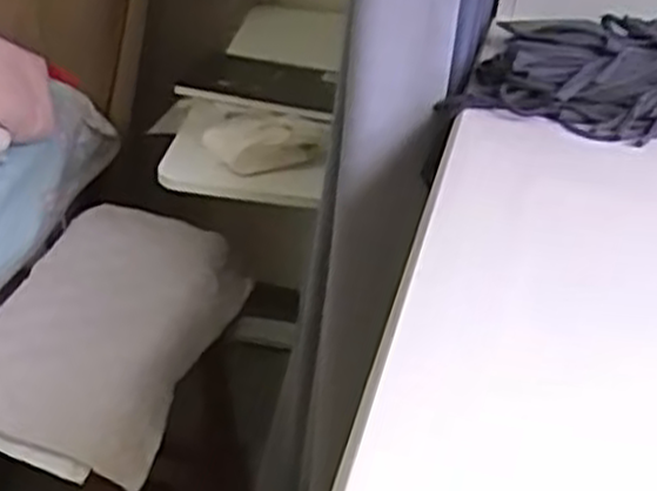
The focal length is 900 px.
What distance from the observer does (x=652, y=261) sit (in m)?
1.050

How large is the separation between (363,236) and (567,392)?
19.57 inches

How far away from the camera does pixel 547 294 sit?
3.851 feet

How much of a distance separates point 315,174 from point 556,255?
308mm

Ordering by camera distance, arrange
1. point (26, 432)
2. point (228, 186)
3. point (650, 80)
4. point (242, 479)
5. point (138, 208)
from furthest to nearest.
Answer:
point (242, 479) > point (138, 208) > point (228, 186) > point (26, 432) > point (650, 80)

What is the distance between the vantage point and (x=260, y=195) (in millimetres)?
1115

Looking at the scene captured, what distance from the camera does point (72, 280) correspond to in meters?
1.174

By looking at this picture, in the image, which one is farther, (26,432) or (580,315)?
(580,315)

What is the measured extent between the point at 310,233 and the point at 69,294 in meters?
0.322

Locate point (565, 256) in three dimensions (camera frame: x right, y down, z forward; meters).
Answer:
(0.286, 0.013, 1.098)

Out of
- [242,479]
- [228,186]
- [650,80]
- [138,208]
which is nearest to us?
[650,80]

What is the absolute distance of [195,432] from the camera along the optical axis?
1482 mm

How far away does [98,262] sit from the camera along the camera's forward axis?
1.202 m

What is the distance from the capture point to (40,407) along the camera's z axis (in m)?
0.987

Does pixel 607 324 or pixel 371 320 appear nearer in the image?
pixel 371 320

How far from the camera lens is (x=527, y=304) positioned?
1199 millimetres

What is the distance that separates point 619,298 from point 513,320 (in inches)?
6.00

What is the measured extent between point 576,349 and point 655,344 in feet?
0.352

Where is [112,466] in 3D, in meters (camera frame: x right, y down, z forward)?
(-0.227, 0.233, 0.940)

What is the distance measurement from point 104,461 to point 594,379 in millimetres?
684

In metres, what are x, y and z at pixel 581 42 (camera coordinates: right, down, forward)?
(0.245, -0.197, 0.878)

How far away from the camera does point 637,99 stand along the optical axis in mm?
847
